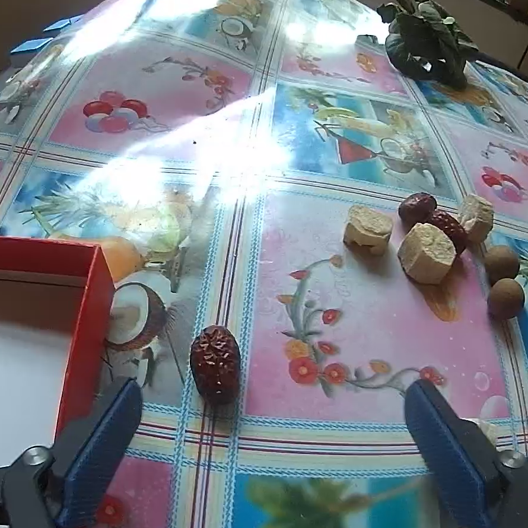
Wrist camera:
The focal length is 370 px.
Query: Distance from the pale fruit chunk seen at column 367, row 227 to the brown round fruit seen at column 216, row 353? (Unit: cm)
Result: Estimated: 9.8 cm.
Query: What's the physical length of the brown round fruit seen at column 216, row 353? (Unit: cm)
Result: around 3.0 cm
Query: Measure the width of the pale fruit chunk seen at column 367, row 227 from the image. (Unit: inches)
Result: Best guess: 0.9 in.
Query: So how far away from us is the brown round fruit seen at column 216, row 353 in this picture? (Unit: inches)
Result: That's 5.1 in.
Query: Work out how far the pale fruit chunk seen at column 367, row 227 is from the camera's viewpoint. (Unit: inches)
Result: About 6.9 in from the camera.
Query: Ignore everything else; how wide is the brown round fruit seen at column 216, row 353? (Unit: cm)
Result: Roughly 1.8 cm.
